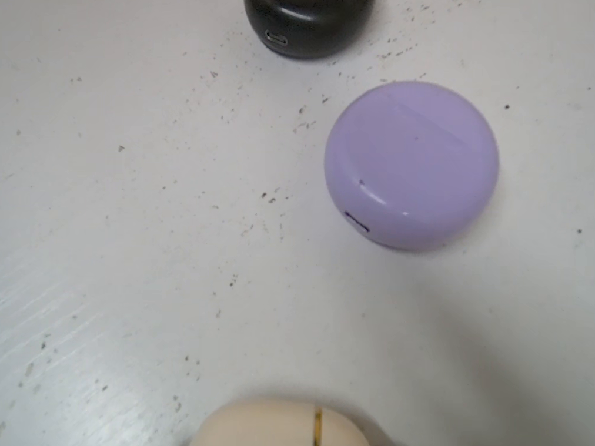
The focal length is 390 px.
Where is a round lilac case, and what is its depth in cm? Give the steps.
Location: (410, 145)
Edge pixels: (343, 214), (478, 111)
Span in the image = sqrt((478 - 343)**2 + (214 - 111)**2) = 170 px
Physical span ~ 4.7 cm
Distance = focal length * physical span / span in the image = 390 * 4.7 / 170 = 10.8 cm
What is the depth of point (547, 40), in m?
0.15
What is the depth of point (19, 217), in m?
0.14
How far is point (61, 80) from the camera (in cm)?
15.8
